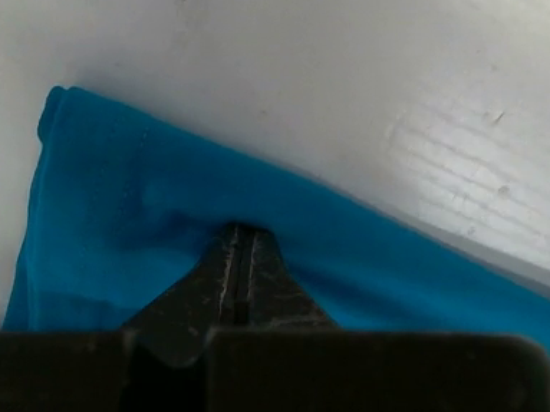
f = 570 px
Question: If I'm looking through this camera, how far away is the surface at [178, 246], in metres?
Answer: 0.148

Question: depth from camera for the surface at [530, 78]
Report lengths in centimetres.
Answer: 12.2

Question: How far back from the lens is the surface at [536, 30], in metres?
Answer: 0.116

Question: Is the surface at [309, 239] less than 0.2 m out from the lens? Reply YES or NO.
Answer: YES

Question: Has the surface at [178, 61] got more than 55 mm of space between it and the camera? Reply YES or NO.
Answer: YES

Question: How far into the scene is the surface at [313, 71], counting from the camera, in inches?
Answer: 5.0

